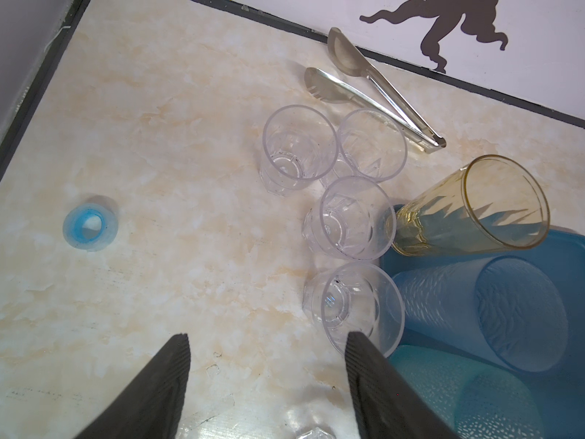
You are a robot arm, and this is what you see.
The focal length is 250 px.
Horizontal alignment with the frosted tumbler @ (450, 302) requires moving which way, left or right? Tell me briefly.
The frosted tumbler @ (450, 302)? right.
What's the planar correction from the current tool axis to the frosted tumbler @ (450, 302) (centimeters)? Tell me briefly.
Go 16.0 cm to the right and 7.4 cm down.
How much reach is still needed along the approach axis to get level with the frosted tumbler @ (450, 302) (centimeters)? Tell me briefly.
9.1 cm ahead.
